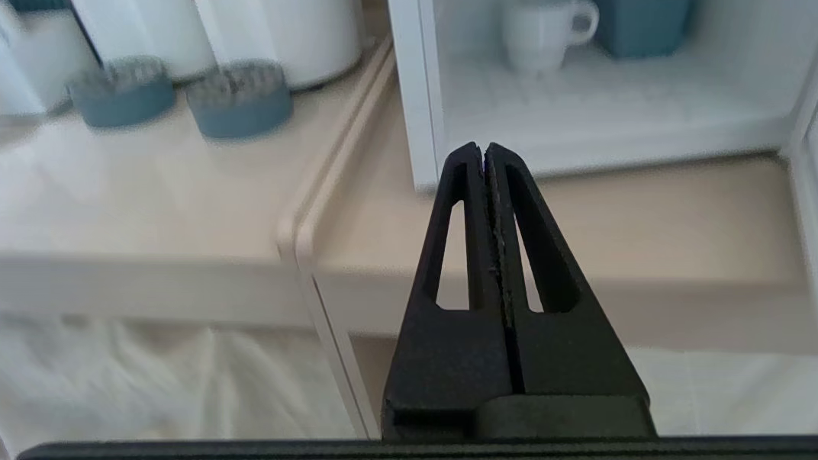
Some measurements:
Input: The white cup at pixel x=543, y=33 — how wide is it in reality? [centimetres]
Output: 9.1
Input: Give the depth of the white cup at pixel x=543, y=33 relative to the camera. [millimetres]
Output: 507
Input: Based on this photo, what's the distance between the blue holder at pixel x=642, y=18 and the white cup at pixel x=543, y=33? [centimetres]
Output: 10.9
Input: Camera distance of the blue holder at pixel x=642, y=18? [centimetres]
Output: 52.0
